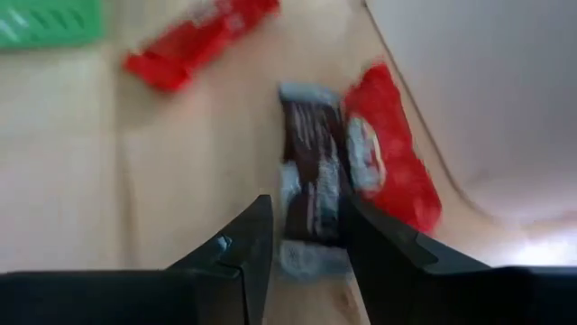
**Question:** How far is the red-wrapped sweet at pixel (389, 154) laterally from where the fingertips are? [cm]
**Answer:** 3.0 centimeters right to line up with the red-wrapped sweet at pixel (389, 154).

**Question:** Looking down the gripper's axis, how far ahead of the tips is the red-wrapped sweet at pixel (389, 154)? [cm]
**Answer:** 1.4 centimeters.

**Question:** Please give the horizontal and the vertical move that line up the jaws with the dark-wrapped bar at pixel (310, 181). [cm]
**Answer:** 0.1 centimeters left and 0.9 centimeters up, roughly.

